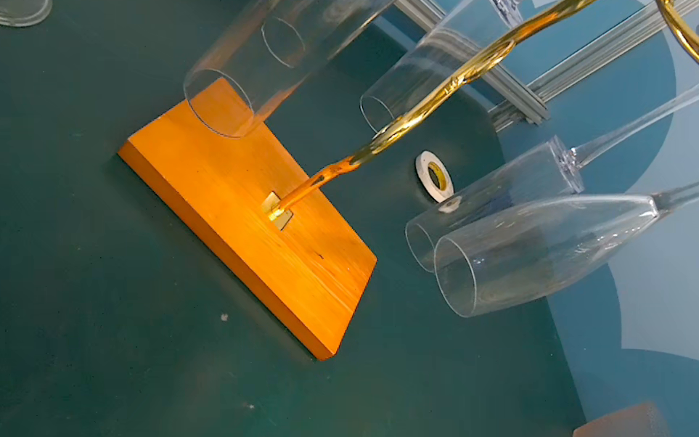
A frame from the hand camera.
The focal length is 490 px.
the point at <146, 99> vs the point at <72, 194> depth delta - 2.6 in
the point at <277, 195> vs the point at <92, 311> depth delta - 4.4 in
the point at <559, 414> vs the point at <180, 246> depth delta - 12.6 in
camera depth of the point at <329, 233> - 17.2 in
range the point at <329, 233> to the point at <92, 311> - 7.7 in
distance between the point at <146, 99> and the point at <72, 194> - 3.8 in
